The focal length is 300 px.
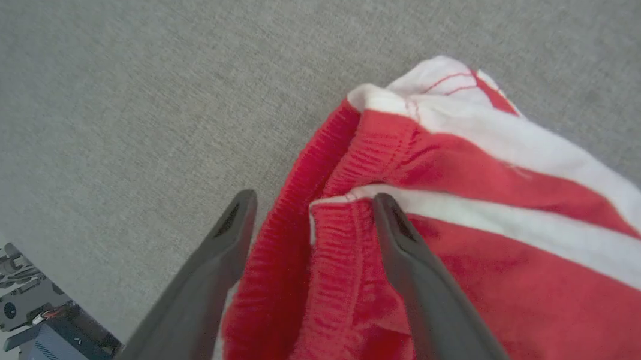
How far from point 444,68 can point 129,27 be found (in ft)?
0.508

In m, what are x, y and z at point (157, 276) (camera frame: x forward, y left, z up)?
(0.153, 0.086, -0.051)

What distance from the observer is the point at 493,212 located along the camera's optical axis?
0.388 feet

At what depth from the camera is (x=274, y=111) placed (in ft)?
0.447

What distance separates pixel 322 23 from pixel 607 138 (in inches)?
5.06

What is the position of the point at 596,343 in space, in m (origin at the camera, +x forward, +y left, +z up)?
(0.121, -0.110, -0.065)

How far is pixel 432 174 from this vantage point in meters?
0.116

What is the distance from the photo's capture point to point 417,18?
12.9 centimetres

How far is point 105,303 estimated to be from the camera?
161 mm

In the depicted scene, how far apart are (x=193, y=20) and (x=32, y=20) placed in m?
0.104

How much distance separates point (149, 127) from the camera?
145 millimetres

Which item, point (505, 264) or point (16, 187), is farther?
point (16, 187)

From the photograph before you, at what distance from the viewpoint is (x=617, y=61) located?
0.123m

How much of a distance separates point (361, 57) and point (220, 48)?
2.64 inches

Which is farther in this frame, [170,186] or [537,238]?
[170,186]

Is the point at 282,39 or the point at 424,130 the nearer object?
the point at 424,130

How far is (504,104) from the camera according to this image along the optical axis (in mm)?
123

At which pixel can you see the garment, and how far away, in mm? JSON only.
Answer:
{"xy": [518, 269], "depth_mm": 121}
